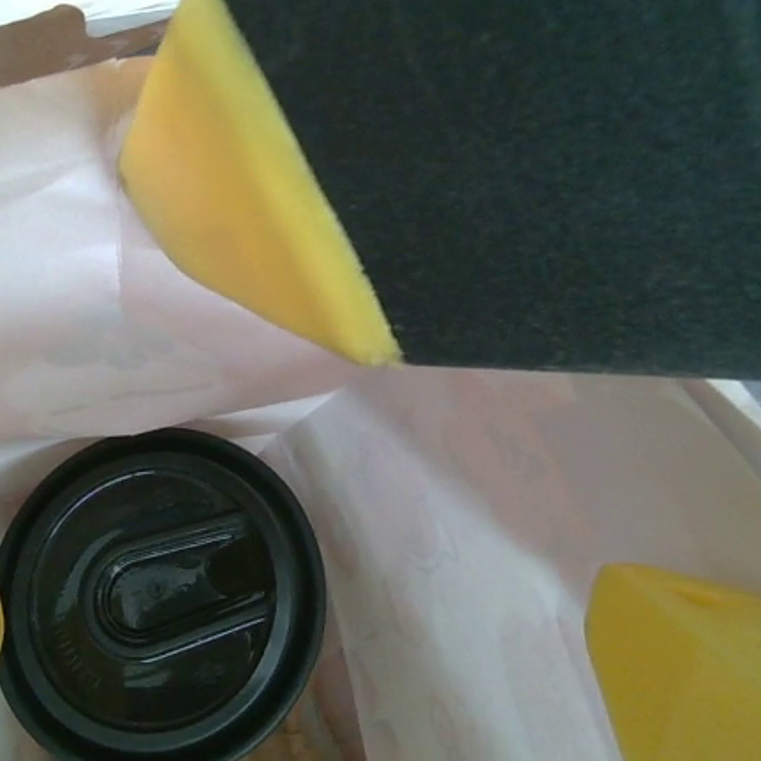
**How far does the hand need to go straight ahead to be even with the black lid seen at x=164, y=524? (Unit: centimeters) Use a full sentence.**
Depth-wise, along the approach, the black lid seen at x=164, y=524 lies in front of the fingers by 5 centimeters.

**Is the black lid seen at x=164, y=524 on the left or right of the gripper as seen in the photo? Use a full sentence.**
The black lid seen at x=164, y=524 is positioned to the gripper's left.

